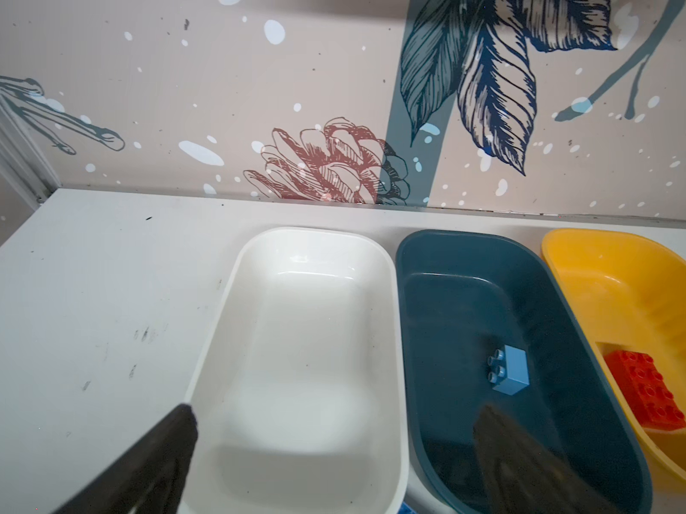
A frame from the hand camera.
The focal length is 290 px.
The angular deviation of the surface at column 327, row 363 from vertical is 89 deg.
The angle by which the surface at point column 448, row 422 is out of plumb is 87 deg.
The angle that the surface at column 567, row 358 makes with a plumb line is 6 deg.
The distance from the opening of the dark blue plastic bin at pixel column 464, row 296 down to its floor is 2.5 in.
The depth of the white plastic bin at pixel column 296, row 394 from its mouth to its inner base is 2.5 in.
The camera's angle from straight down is 40 deg.
